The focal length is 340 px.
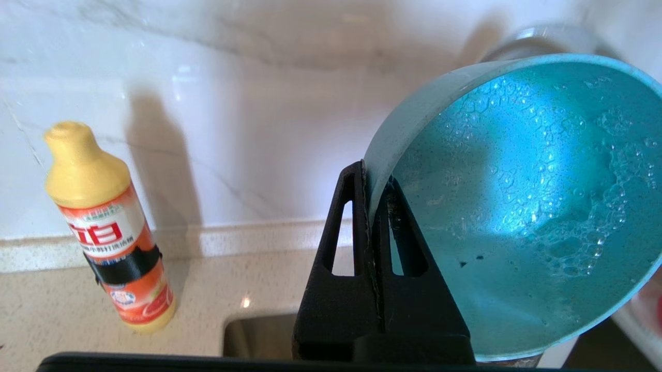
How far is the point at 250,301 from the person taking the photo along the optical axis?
40.8cm

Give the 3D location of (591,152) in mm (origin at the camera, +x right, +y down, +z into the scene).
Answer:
(106, -16, 139)

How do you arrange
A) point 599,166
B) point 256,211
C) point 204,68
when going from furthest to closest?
1. point 256,211
2. point 204,68
3. point 599,166

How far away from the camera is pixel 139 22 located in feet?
0.94

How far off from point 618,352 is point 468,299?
484 millimetres

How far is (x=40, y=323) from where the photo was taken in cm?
36.7

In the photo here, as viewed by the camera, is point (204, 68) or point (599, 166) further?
point (204, 68)

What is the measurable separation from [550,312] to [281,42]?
29.3 cm

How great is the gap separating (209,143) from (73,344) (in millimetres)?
251

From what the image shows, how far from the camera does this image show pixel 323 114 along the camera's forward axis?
37.3 cm

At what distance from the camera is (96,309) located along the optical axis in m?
0.38

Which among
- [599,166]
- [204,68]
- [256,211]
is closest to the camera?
[599,166]

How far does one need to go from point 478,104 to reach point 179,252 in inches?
16.35

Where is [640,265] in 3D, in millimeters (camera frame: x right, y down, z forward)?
(112, 27, 124)

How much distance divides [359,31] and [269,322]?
332mm

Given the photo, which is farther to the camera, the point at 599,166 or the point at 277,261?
the point at 277,261

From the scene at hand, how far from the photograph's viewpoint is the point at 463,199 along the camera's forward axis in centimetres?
16.6

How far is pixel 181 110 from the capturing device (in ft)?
1.12

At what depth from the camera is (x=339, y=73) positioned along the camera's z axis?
346mm

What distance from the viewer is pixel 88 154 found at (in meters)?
0.23

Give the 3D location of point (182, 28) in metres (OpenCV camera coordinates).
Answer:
(-0.131, -0.142, 0.294)

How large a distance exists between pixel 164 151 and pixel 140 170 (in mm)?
37
